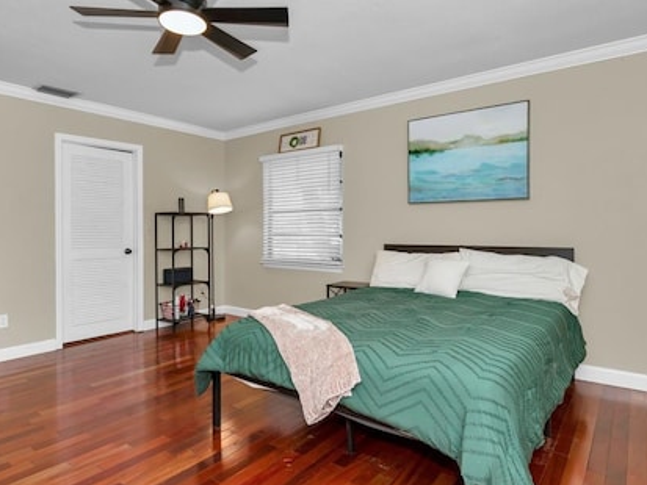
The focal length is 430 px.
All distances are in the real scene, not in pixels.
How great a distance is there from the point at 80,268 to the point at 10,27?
2.46 meters

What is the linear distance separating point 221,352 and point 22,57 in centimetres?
288

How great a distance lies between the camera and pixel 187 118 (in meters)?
5.17

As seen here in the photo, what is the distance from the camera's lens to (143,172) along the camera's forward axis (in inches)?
196

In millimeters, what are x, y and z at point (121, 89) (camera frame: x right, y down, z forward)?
(-1981, -1492, 4122)

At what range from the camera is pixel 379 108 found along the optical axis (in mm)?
4522

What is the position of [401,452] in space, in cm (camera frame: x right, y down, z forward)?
(42, 113, 231)

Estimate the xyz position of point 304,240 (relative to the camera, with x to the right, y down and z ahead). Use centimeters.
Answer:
(-24, -3, 517)

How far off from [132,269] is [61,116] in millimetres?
1804

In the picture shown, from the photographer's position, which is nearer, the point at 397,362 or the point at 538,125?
the point at 397,362

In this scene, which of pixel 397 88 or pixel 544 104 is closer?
pixel 544 104

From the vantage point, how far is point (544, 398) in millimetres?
2083

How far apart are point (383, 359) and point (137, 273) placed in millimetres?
3940

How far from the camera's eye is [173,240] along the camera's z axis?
17.5ft

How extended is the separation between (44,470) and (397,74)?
12.4 ft

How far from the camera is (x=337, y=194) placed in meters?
4.86

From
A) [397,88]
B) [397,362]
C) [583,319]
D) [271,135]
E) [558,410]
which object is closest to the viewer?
[397,362]

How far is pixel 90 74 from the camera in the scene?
369cm

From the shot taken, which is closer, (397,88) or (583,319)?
(583,319)

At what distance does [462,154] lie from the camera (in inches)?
156

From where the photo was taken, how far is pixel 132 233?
4.96 meters

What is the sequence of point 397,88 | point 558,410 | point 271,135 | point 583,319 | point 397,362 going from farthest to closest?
point 271,135 → point 397,88 → point 583,319 → point 558,410 → point 397,362

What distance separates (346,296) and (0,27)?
10.2 feet
